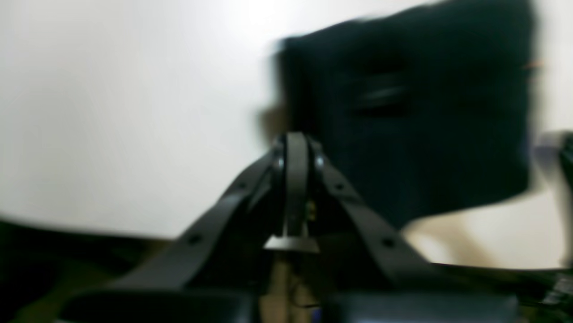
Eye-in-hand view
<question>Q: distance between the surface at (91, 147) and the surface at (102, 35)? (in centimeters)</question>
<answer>7.3 centimeters</answer>
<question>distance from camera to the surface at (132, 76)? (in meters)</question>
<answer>0.160 meters</answer>
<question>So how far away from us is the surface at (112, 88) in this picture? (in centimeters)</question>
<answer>15.9 centimeters</answer>
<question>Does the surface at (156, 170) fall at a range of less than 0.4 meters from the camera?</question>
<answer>yes</answer>
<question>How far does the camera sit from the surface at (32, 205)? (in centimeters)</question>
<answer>15.5 centimeters</answer>
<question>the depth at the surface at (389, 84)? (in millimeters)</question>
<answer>192 millimeters</answer>
